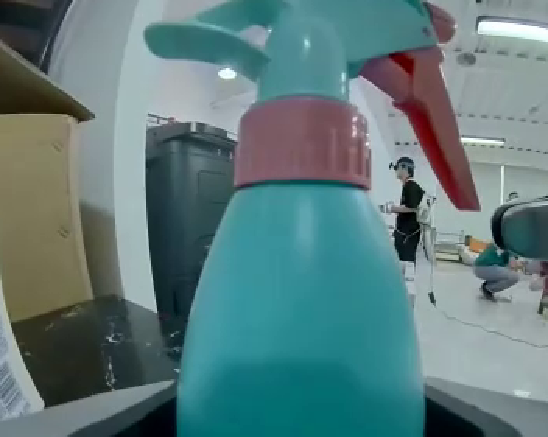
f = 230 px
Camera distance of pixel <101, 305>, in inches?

12.1 in

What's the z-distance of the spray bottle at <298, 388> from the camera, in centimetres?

4.9 cm

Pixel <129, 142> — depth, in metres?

0.589 m

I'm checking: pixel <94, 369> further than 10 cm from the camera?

yep

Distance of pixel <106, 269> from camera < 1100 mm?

yep

